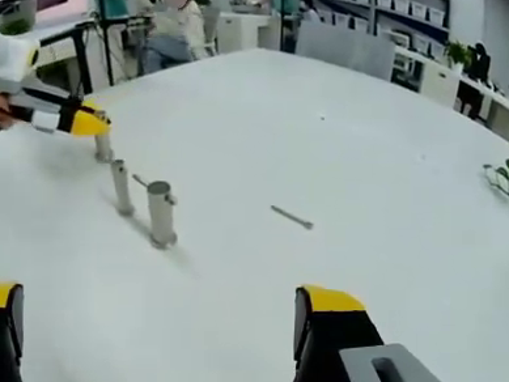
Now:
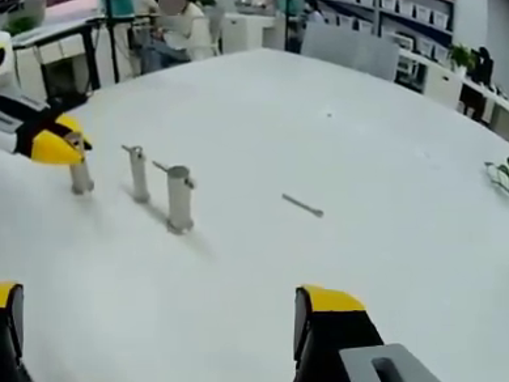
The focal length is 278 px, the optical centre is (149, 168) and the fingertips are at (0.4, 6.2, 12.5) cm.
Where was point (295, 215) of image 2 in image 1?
[285, 226]
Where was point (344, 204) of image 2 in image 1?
[337, 211]
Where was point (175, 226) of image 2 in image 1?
[159, 241]
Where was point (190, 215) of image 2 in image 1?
[173, 229]
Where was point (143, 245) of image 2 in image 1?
[126, 259]
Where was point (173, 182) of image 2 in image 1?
[153, 198]
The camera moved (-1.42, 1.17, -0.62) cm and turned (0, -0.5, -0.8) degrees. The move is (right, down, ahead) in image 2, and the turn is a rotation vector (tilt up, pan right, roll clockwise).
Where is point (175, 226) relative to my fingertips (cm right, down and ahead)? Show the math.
Same point in image 1: (159, 241)
Lens distortion: small
With the camera's turn undone = (159, 241) rotated by (0, 0.5, 0.8) degrees = (160, 241)
Disparity in x = 160 - 175 = -15 px
Pixels from centre = 160 - 149 = 11 px
Depth = (focal length × move right - pixels from centre × move ahead) / disparity = (278 × (-1.42) - 11 × (-0.62)) / (-15) = (-394.76 - (-6.82)) / (-15) = -387.94 / (-15) = 25.9 cm
Right of the camera = (x - centre x) × depth / focal length = (175 - 149) × 25.9 / 278 = 2.4 cm
Down from the camera = (y - centre y) × depth / focal length = (226 - 168) × 25.9 / 278 = 5.4 cm
Offset = (right, down, depth) - fingertips = (2.4, 5.4, 25.9) - (0.4, 6.2, 12.5) = (2.0, -0.8, 13.4) cm
If I closed now, would that point be between the fingertips? no
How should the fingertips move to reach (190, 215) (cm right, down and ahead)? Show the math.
Same point in image 1: (173, 229)
Lens distortion: small
With the camera's turn undone = (173, 229) rotated by (0, 0.5, 0.8) degrees = (175, 229)
Disparity in x = 175 - 190 = -15 px
Pixels from centre = 175 - 149 = 26 px
Depth = (focal length × move right - pixels from centre × move ahead) / disparity = (278 × (-1.42) - 26 × (-0.62)) / (-15) = (-394.76 - (-16.12)) / (-15) = -378.64 / (-15) = 25.2 cm
Right of the camera = (x - centre x) × depth / focal length = (190 - 149) × 25.2 / 278 = 3.7 cm
Down from the camera = (y - centre y) × depth / focal length = (215 - 168) × 25.2 / 278 = 4.3 cm
Offset = (right, down, depth) - fingertips = (3.7, 4.3, 25.2) - (0.4, 6.2, 12.5) = (3.3, -1.9, 12.7) cm
If I closed now, would that point be between the fingertips? no
